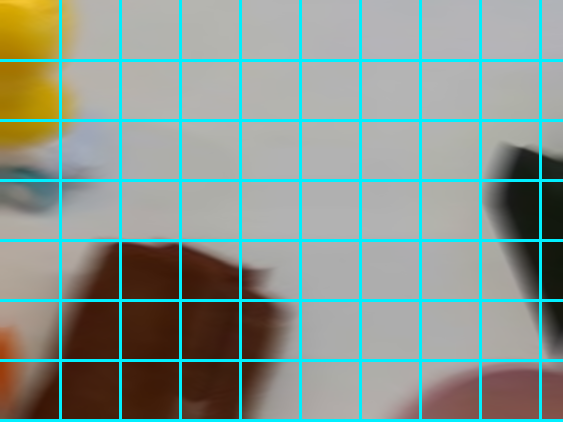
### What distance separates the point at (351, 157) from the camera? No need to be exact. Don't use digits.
Forty-nine centimetres

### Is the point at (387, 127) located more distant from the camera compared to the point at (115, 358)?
Yep

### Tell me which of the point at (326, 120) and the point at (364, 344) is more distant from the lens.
The point at (326, 120)

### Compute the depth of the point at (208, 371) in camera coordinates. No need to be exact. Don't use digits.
Thirty-seven centimetres

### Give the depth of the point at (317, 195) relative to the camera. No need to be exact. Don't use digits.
Forty-seven centimetres

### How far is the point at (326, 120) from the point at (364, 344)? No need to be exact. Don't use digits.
Thirteen centimetres

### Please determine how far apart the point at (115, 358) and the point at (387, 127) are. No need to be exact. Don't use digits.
Twenty-two centimetres

